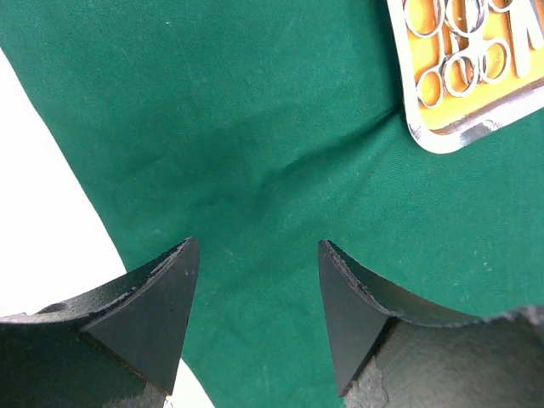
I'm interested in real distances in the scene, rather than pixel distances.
A straight line from the spot at pixel (518, 49) to the spot at pixel (241, 144) would be 197 mm long.
The spot at pixel (518, 49) is at a depth of 222 mm.
By my estimate, the spot at pixel (262, 70) is 186 mm from the camera.
The segment joining the spot at pixel (443, 37) and the spot at pixel (476, 43) has a length of 24 mm.
From where the picture was taken, the spot at pixel (476, 43) is about 208 mm away.
